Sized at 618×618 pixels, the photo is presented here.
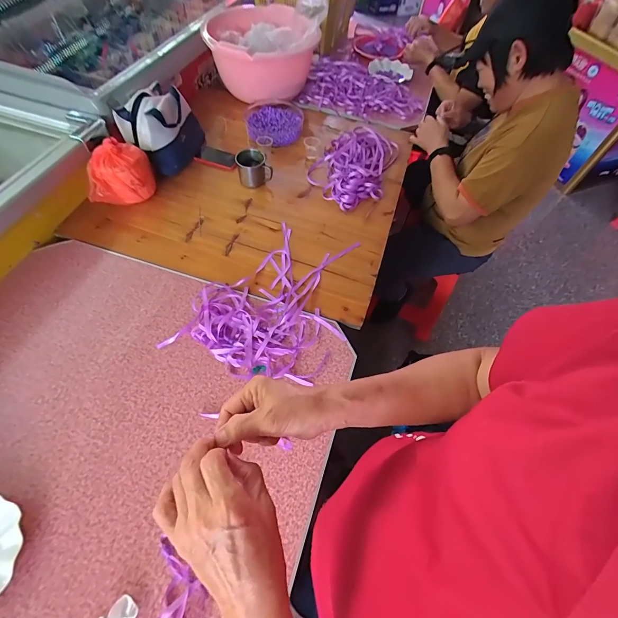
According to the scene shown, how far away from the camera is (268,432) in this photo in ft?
1.034

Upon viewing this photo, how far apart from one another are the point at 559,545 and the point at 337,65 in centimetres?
161.8

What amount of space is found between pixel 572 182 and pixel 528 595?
223.1 cm

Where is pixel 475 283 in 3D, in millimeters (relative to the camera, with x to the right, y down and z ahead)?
(840, -127, 1651)

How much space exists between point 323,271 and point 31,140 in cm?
94.1

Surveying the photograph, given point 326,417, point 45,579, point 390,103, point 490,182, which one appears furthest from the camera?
point 390,103

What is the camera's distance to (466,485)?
0.719 ft

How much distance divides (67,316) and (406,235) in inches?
38.71

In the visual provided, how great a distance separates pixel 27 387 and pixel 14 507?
0.703 feet

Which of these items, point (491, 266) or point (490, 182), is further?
point (491, 266)

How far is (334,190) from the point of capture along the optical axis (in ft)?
3.154

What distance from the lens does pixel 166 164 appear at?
95.4cm

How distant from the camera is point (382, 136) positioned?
3.606ft

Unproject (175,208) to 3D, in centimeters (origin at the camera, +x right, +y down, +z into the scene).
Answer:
(-37.0, -28.0, 91.0)

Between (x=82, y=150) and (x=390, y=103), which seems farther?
(x=390, y=103)

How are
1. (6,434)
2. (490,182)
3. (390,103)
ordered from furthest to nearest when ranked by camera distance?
(390,103) > (490,182) > (6,434)

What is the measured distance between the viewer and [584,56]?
1.378 m

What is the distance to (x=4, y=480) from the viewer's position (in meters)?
0.556

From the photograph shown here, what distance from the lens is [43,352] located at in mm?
682

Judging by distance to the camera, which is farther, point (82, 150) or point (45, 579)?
point (82, 150)

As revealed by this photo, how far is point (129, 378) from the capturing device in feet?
2.187

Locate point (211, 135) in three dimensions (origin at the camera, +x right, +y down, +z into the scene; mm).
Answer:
(-367, -651, 1229)

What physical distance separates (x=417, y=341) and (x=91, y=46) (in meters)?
1.818
